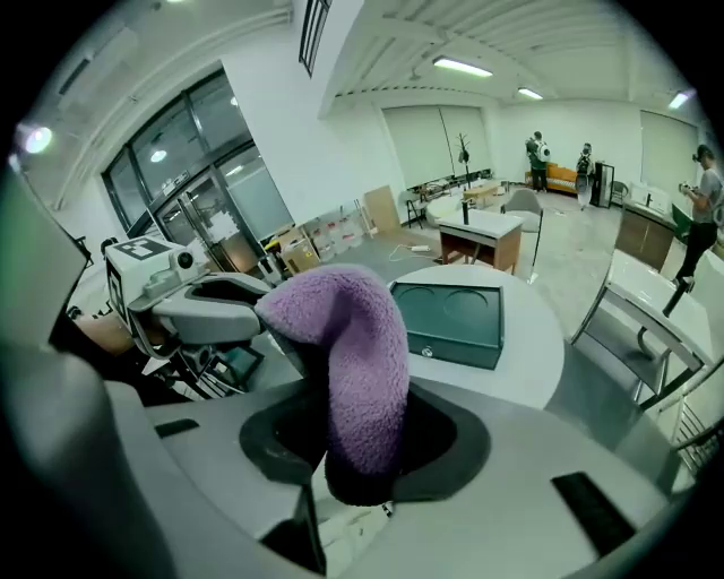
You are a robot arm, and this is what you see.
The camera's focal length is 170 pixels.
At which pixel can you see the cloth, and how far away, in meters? (x=363, y=338), 0.07 m
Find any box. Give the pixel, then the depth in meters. (x=447, y=319), 0.29 m
